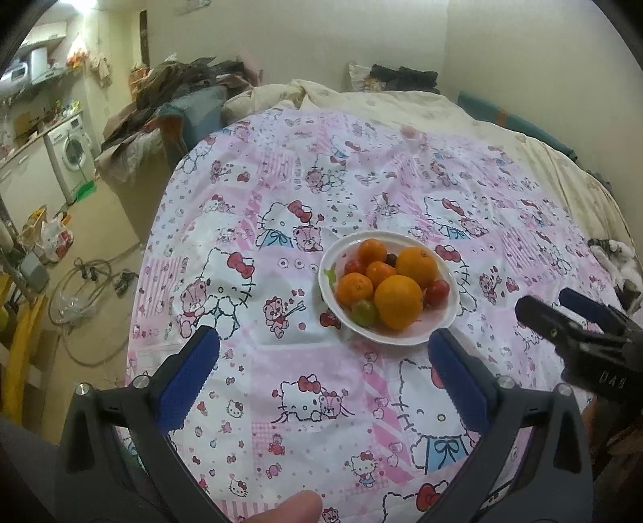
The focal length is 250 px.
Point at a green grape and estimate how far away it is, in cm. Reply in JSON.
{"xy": [363, 311], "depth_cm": 27.5}
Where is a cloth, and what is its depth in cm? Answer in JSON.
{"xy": [321, 193], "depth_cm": 48.7}
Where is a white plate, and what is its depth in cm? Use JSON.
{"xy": [449, 317], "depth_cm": 28.1}
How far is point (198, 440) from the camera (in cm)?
16.5
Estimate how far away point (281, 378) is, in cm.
23.4
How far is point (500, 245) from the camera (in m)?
0.380
